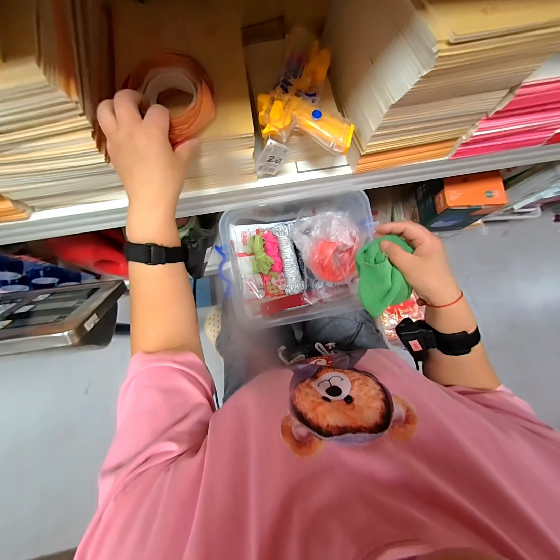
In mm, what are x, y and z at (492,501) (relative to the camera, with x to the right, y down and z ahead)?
(145, 151, 161)

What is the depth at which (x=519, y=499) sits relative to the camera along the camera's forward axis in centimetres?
16.2

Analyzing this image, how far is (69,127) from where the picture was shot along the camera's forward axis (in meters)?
0.282

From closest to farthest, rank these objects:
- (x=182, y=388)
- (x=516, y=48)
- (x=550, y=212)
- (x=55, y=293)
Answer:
(x=182, y=388), (x=516, y=48), (x=55, y=293), (x=550, y=212)

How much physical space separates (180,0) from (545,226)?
1594 millimetres

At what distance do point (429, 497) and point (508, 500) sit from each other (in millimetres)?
51

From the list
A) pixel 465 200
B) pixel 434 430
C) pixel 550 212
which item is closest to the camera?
pixel 434 430

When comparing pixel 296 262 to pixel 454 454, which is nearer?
pixel 454 454

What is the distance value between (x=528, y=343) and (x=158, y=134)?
1.646m

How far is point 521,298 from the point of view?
3.789 feet

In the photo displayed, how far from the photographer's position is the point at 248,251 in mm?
511

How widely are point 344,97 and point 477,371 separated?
54.6cm

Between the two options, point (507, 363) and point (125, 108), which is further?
point (507, 363)

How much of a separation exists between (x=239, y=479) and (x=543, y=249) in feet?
5.133

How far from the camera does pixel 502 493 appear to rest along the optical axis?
16.4 cm

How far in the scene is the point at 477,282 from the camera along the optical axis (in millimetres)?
1281

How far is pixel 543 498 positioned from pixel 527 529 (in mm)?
36

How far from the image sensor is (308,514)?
0.164 m

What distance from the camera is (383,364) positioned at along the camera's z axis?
0.978ft

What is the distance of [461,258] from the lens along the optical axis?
1291 mm

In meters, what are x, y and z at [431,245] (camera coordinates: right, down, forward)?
(0.206, -0.046, 0.319)

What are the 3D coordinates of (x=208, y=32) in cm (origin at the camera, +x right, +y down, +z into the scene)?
(-11.7, -40.6, 38.6)

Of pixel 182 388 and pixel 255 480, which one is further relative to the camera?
pixel 182 388
